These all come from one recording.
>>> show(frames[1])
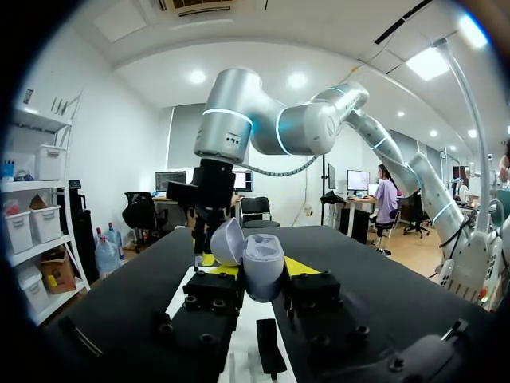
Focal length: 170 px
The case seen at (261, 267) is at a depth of 9.3 centimeters.
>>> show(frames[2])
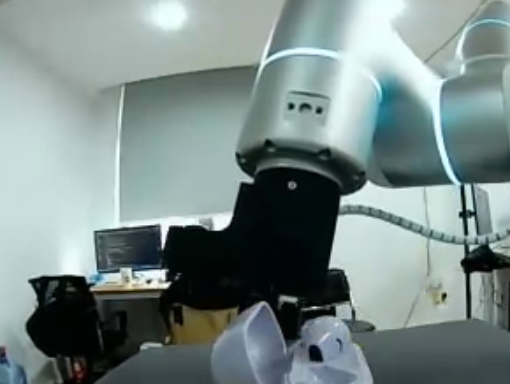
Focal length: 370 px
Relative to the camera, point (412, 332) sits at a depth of 59.4 centimeters.
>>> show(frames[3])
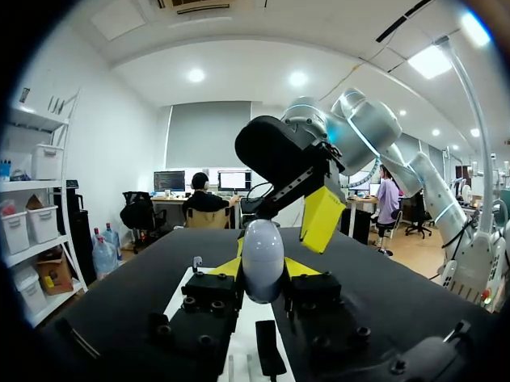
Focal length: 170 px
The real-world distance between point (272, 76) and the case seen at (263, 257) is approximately 252.4 centimeters.
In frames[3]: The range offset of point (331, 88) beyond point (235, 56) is 54.6 centimeters.
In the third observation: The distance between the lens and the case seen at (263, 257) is 9.2 centimeters.
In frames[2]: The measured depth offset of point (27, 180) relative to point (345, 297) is 62.2 centimeters.
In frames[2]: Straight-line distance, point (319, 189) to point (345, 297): 153.7 centimeters.
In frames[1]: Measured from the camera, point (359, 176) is 257.7 centimeters away.
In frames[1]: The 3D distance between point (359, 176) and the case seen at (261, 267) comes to 301.8 centimeters.
